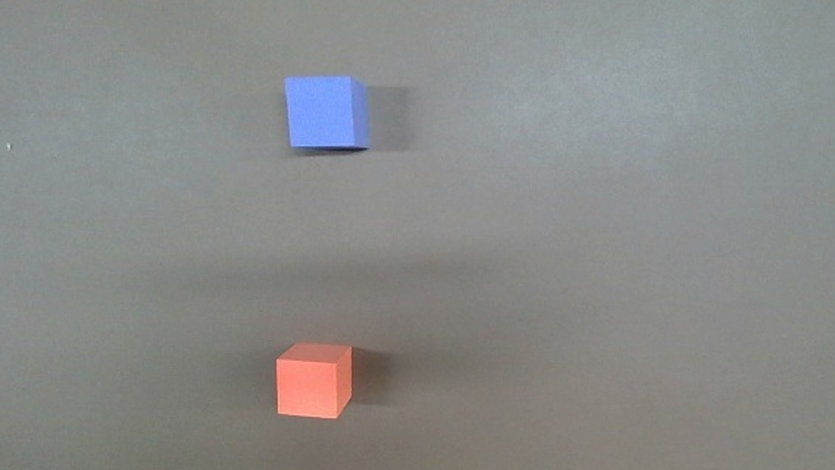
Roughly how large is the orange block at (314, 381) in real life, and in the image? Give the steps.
Physical span: about 7.8 cm
Edge pixels: (314, 343), (314, 416)
Span in the image = 416 - 343 = 73 px
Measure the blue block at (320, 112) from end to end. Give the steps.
Physical span: about 7.1 cm
Edge pixels: (288, 112), (367, 112)
Span in the image = 367 - 288 = 79 px
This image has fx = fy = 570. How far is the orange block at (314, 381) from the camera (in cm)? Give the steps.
Depth = focal length * physical span / span in the image = 570 * 7.8 / 73 = 60.9 cm
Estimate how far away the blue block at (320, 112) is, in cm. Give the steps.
Depth = focal length * physical span / span in the image = 570 * 7.1 / 79 = 51.2 cm
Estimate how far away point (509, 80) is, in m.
0.550
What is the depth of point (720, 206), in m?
0.569
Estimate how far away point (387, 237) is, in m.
0.595
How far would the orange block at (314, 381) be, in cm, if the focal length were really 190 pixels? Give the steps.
Depth = focal length * physical span / span in the image = 190 * 7.8 / 73 = 20.3 cm
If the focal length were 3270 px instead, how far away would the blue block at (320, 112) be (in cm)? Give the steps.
Depth = focal length * physical span / span in the image = 3270 * 7.1 / 79 = 293.9 cm
